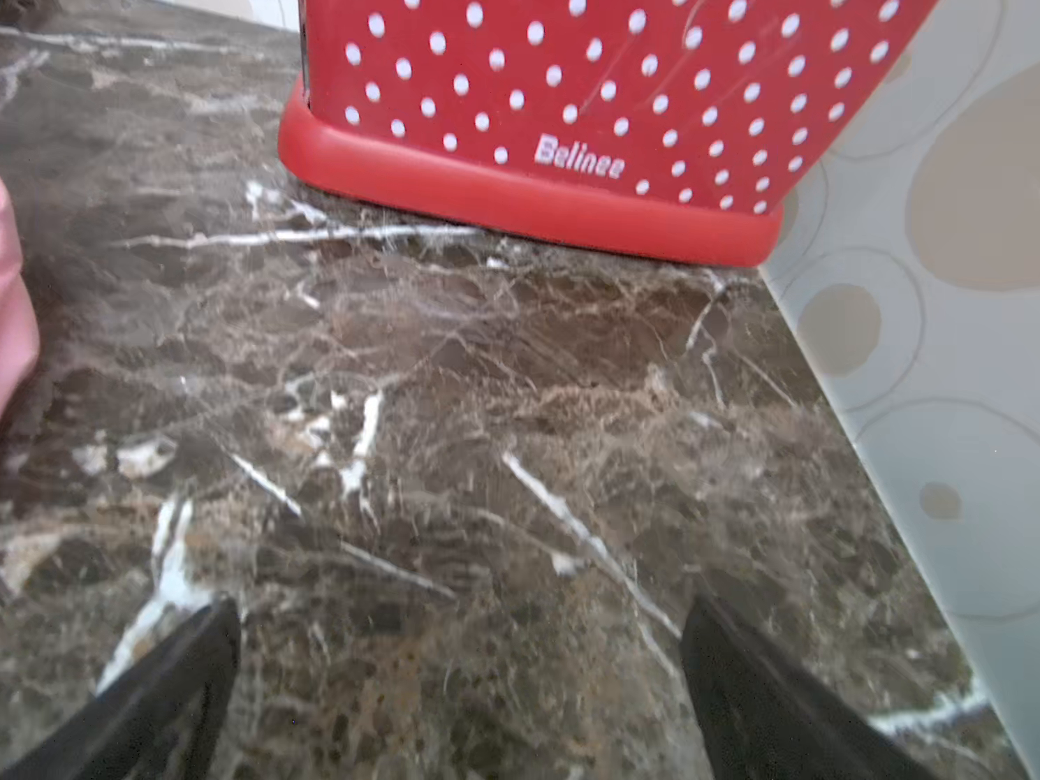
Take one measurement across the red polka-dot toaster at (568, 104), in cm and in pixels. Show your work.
Actual size ≈ 26.6 cm
Endpoints: (287, 104), (863, 104)
Apparent size = 863 − 287 = 576 px
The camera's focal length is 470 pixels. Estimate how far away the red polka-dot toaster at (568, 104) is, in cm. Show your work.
Depth = focal length × actual size ÷ apparent size = 470 × 26.6 ÷ 576 = 21.7 cm
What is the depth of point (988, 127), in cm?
25.7
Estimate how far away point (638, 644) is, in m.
0.161
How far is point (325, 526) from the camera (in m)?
0.157
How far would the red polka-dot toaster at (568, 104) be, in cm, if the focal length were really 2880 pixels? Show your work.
Depth = focal length × actual size ÷ apparent size = 2880 × 26.6 ÷ 576 = 133.0 cm
